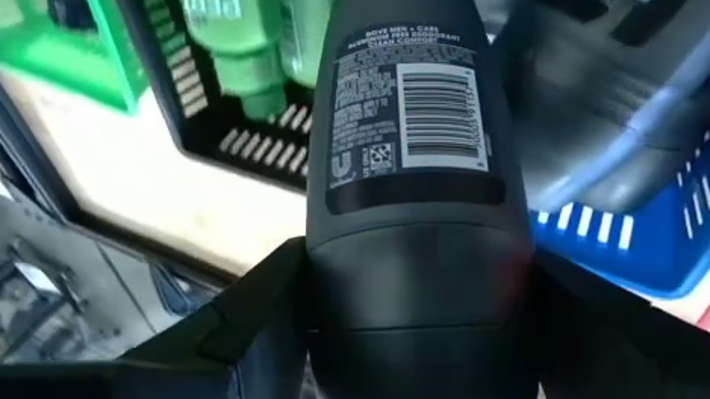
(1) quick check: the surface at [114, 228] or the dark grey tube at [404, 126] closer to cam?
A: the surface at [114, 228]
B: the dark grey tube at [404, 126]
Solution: B
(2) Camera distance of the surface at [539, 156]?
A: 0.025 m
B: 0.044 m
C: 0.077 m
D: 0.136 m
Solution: D
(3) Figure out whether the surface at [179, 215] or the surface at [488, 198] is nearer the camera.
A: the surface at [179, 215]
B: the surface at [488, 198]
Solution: B
